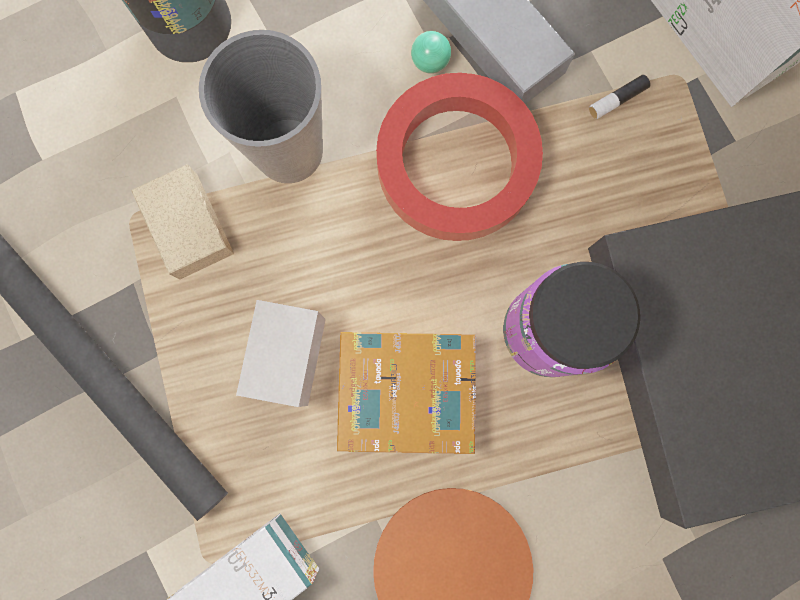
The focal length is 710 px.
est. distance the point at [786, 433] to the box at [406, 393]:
229 mm.
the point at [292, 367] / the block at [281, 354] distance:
10 mm.
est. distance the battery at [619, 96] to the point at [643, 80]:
20 mm.
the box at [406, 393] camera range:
441 mm.
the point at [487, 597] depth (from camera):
448 mm.
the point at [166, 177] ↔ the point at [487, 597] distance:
340 mm.
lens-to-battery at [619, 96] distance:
485 mm.
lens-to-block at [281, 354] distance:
427 mm.
